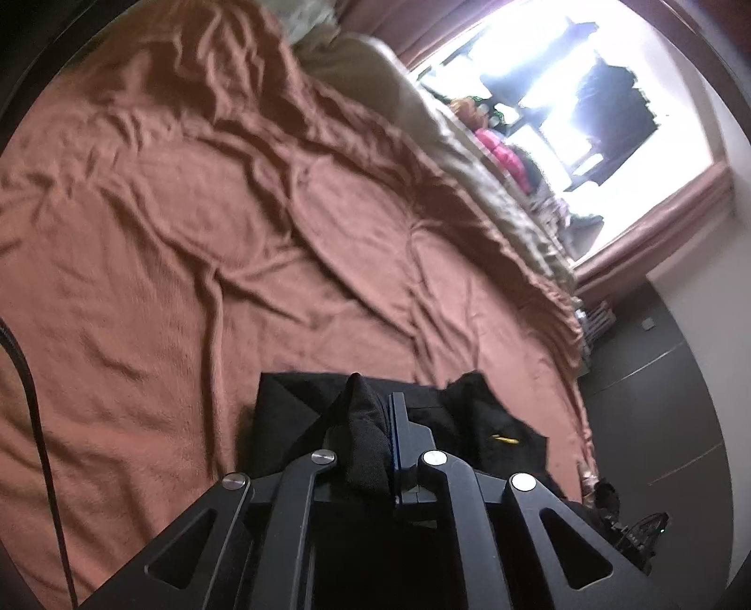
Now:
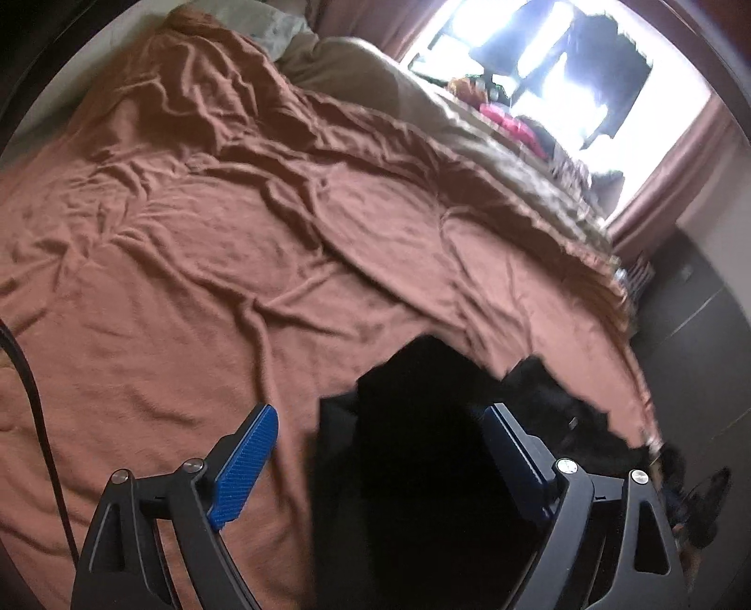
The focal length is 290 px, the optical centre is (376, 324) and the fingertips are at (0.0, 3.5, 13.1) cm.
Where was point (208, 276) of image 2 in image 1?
[178, 238]
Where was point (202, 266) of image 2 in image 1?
[175, 227]
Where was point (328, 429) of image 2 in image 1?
[265, 405]
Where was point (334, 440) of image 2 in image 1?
[270, 416]
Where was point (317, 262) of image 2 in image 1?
[283, 245]
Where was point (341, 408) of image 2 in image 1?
[283, 387]
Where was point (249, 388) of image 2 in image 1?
[196, 352]
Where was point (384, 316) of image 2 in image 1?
[337, 308]
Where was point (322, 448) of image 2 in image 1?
[257, 422]
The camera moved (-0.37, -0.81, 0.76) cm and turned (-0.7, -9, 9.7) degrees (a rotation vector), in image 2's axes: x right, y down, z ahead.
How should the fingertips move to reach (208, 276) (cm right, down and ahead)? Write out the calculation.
Same point in image 1: (178, 238)
Lens distortion: too large to triangulate
Depth by eye ≈ 20.9 cm
Right of the camera ≈ -14.0 cm
Down from the camera ≈ -4.0 cm
From the fingertips = (right, down, depth) - fingertips = (-14.0, -4.0, 20.9) - (0.0, 3.5, 13.1) = (-14.0, -7.5, 7.8) cm
Between the fingers? no
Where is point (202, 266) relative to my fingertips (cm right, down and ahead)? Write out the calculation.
Same point in image 1: (175, 227)
Lens distortion: too large to triangulate
Depth by eye ≈ 21.2 cm
Right of the camera ≈ -14.9 cm
Down from the camera ≈ -5.0 cm
From the fingertips = (right, down, depth) - fingertips = (-14.9, -5.0, 21.2) - (0.0, 3.5, 13.1) = (-14.9, -8.5, 8.1) cm
Between the fingers? no
